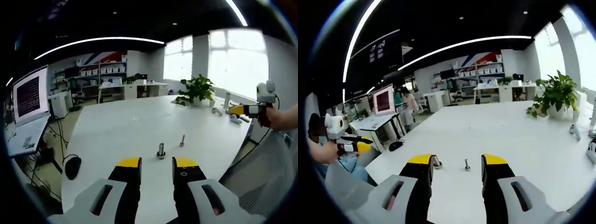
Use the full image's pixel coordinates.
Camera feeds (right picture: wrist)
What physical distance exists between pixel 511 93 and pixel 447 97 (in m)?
2.588

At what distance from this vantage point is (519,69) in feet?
13.183

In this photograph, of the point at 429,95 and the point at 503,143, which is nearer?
the point at 503,143

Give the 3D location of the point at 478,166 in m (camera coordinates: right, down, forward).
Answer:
(0.094, 0.211, 0.331)

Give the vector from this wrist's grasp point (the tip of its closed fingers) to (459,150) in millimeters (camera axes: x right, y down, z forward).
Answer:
(14, 130, 325)

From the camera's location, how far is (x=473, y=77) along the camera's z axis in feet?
16.873

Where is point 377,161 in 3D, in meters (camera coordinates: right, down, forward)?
(-0.457, 0.293, 0.399)

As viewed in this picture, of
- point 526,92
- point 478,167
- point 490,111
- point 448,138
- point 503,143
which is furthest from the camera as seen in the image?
point 526,92

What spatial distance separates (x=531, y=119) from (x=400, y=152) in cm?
89.5

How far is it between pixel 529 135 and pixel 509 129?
0.469ft

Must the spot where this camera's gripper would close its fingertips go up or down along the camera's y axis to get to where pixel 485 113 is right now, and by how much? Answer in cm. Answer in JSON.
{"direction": "up", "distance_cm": 3.7}

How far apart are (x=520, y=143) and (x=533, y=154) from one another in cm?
10.2

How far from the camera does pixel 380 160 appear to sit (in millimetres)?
407

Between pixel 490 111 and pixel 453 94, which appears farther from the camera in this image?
pixel 453 94

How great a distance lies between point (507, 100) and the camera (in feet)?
8.671

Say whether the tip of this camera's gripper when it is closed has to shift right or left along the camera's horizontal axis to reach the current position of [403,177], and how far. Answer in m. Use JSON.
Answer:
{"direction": "left", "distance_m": 0.051}

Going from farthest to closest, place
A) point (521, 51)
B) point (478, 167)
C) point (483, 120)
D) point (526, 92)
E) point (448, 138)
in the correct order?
point (521, 51) → point (526, 92) → point (483, 120) → point (448, 138) → point (478, 167)

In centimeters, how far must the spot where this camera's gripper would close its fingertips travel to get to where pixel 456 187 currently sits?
23.3

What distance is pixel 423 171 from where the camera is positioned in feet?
0.225

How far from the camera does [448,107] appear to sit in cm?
129.2

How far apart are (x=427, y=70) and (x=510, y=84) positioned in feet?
16.809

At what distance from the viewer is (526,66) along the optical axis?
148.91 inches

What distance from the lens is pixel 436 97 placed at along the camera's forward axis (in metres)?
3.606

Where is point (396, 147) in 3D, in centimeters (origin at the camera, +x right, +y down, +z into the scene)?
(-36.9, 22.6, 52.7)

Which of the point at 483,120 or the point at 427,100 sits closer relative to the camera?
the point at 483,120

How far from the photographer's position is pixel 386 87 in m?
0.684

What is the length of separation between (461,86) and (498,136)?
5.298 meters
